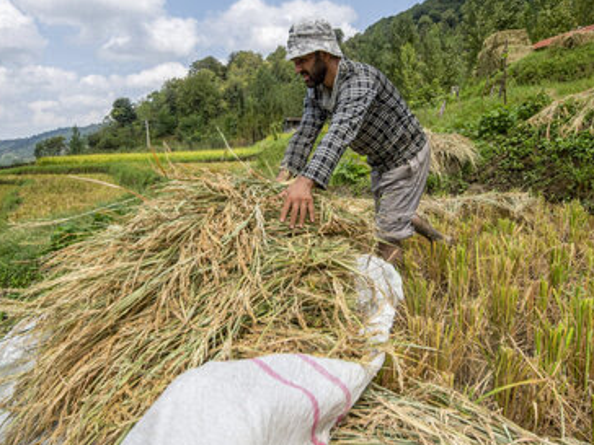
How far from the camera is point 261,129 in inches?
1229

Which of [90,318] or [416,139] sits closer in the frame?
[90,318]

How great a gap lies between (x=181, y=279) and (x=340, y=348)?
2.21 feet

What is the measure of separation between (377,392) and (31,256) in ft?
12.7

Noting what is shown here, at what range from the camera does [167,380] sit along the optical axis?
4.22 feet

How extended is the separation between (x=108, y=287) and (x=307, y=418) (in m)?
0.98

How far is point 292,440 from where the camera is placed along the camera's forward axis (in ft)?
3.67

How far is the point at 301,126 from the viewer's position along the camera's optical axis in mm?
2498

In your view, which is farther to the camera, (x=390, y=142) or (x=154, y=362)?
(x=390, y=142)

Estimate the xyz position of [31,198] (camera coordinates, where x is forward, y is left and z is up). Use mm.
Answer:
(10076, 7550, 738)

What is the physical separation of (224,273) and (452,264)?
5.36ft

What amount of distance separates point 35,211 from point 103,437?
8823 mm

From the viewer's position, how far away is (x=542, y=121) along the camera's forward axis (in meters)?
5.26

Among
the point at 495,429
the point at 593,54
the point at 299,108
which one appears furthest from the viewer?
the point at 299,108

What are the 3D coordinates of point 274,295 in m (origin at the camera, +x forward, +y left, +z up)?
(1.58, 0.11, -0.29)

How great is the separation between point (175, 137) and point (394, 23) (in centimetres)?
2491

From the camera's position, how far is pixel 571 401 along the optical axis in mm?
1574

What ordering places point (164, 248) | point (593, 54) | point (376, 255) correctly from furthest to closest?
1. point (593, 54)
2. point (376, 255)
3. point (164, 248)

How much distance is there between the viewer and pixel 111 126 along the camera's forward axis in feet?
146

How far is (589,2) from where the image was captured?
23.9 meters

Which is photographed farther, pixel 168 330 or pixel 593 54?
pixel 593 54

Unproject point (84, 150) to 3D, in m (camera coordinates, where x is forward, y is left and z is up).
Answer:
(39.12, 23.60, 8.04)

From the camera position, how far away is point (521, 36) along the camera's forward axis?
1137cm
